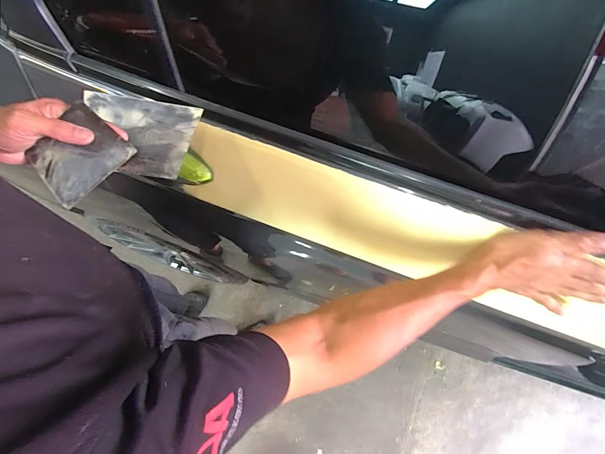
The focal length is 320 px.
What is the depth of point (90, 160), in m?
0.388
